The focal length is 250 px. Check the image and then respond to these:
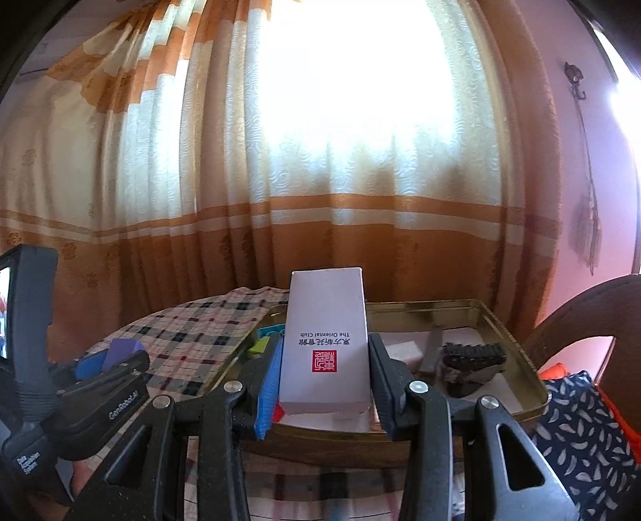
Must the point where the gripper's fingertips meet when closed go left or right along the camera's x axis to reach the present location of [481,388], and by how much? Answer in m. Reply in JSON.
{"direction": "right", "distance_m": 0.158}

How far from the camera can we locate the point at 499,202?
358 millimetres

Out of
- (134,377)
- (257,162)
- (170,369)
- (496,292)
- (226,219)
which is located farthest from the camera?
(226,219)

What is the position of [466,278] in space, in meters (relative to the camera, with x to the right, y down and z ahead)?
(0.306, 0.003, 0.464)

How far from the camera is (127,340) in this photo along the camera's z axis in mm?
168

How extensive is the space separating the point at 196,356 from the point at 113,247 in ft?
3.605

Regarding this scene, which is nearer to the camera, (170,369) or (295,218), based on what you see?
(170,369)

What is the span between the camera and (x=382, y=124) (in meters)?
0.454

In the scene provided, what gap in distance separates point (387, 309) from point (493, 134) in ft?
1.252

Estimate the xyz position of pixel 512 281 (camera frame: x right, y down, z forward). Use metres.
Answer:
(0.349, 0.008, 0.357)

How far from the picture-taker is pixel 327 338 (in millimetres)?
111

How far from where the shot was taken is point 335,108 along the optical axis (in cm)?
44.2

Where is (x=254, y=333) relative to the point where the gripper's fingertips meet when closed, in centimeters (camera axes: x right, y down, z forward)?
(-8.2, 3.0, 14.9)

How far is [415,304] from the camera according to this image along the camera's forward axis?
30.8 cm

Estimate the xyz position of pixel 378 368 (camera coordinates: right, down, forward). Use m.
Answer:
(0.022, 0.035, 0.090)

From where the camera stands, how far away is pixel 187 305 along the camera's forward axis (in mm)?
446

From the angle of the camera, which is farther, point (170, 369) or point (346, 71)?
point (346, 71)

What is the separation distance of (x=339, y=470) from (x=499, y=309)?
1.369 feet

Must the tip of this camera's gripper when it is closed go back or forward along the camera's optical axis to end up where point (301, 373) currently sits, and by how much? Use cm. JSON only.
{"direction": "back", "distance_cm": 2.8}

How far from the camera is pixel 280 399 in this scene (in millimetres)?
96

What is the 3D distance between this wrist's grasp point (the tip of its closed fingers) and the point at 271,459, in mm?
128

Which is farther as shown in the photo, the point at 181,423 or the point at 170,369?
the point at 170,369

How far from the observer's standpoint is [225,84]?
518 mm

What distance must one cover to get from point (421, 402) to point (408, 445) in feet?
0.321

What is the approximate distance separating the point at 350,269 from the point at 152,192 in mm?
991

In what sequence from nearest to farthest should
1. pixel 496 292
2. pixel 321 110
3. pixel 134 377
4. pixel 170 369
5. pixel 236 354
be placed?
pixel 134 377 → pixel 236 354 → pixel 170 369 → pixel 496 292 → pixel 321 110

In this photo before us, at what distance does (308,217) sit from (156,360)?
44.2 centimetres
